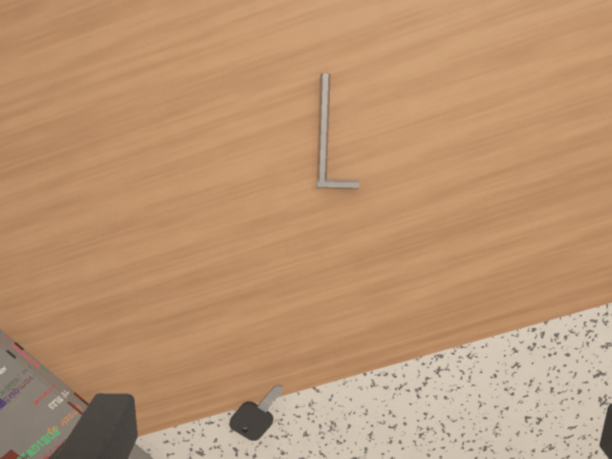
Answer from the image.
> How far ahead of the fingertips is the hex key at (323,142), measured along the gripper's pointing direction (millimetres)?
208 millimetres
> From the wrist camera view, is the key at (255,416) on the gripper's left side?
Yes
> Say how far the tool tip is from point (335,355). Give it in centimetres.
24.4 centimetres
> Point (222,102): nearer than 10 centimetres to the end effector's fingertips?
No
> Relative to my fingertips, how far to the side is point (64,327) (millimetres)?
152 millimetres left
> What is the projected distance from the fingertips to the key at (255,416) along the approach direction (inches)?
8.3 inches
